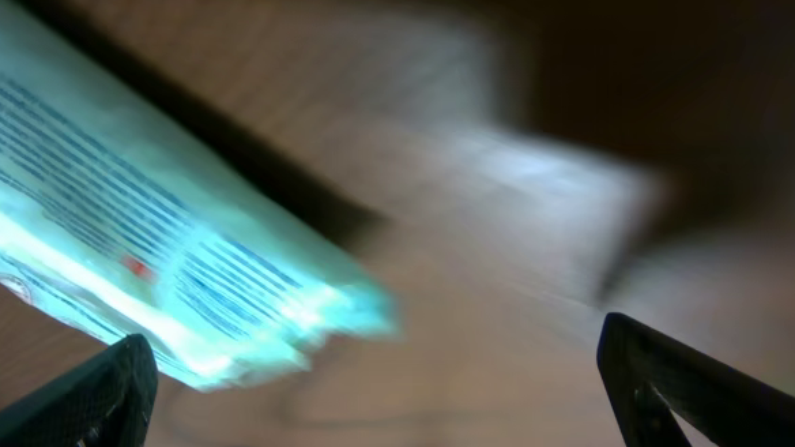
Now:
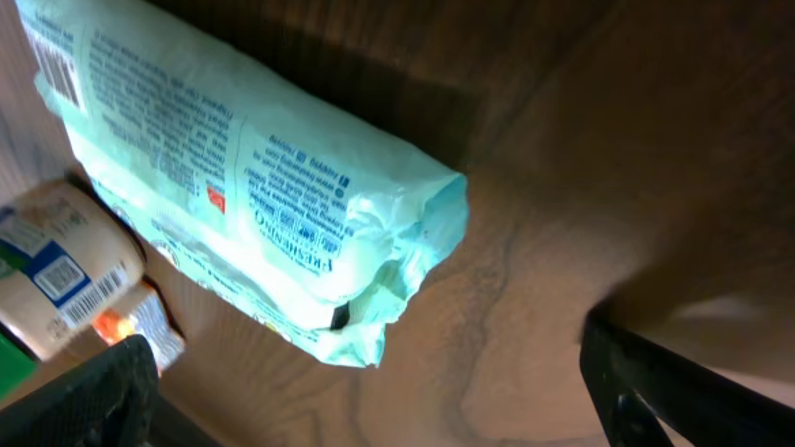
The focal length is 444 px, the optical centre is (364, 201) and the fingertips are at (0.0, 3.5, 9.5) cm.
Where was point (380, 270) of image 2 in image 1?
[299, 340]
